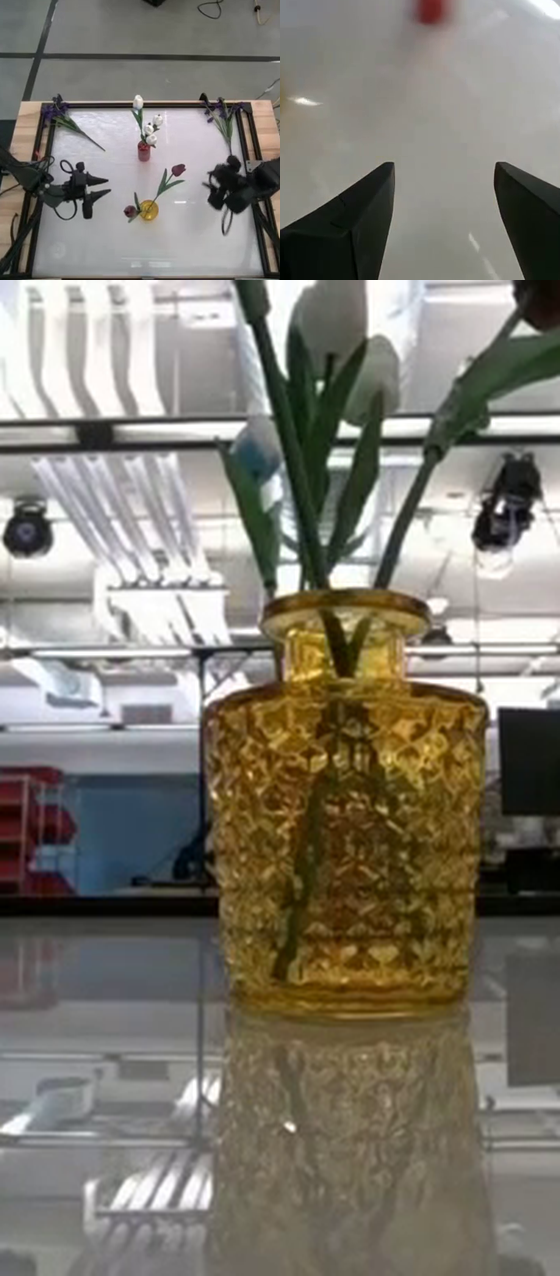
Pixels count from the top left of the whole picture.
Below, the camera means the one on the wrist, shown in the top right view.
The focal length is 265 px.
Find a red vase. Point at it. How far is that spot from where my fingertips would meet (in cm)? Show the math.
Where the fingertips would meet: pixel (451, 175), depth ≈ 10.9 cm
Red vase: pixel (431, 4), depth ≈ 32.1 cm
Forward = object depth − fingertip depth = 32.1 − 10.9 = 21.2 cm
Right of the fingertips ≈ -0.4 cm
Down from the fingertips ≈ -17.2 cm
Total distance = √(forward² + right² + down²) = √(21.2² + (-0.4)² + (-17.2)²) = 27.3 cm
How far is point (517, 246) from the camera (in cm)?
8.7
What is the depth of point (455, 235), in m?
0.249
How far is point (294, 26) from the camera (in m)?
0.353
